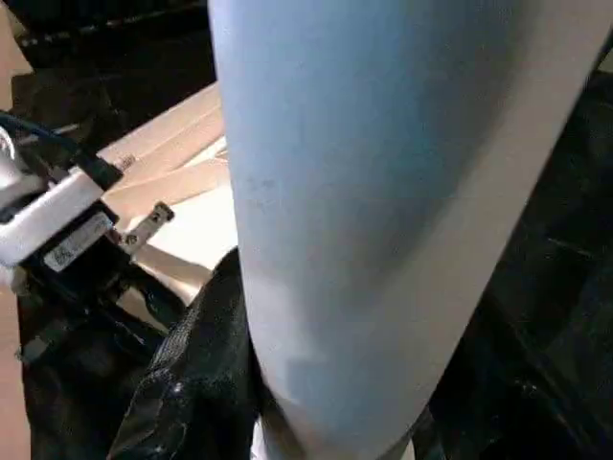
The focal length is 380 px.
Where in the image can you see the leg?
[383,192]

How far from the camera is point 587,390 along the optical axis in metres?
0.193

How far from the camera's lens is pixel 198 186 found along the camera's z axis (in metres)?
0.362

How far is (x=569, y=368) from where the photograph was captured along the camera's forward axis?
0.202m
